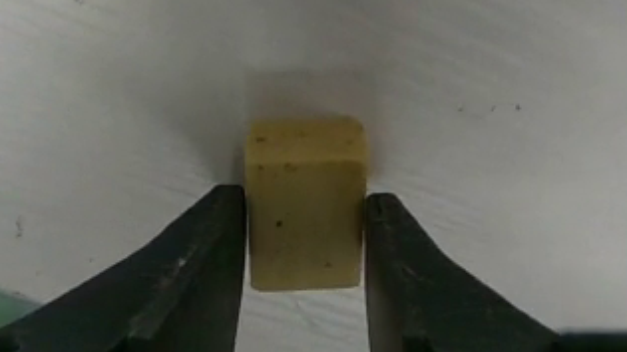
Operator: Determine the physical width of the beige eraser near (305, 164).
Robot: 2.0 cm
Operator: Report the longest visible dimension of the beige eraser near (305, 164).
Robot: Around 3.3 cm long.
